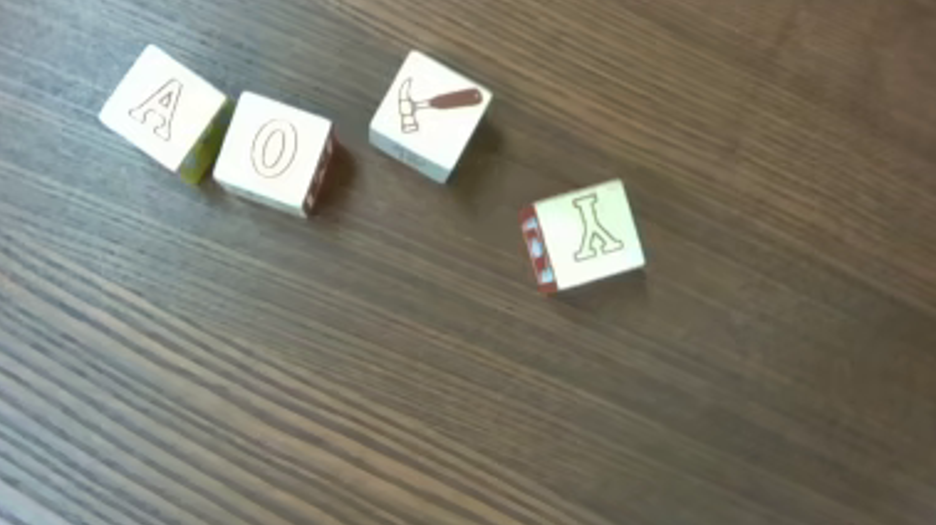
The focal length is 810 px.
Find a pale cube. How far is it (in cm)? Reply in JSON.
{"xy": [167, 110], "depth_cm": 25.4}
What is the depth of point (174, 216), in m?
0.282
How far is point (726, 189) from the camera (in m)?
0.292
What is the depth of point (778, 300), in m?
0.293
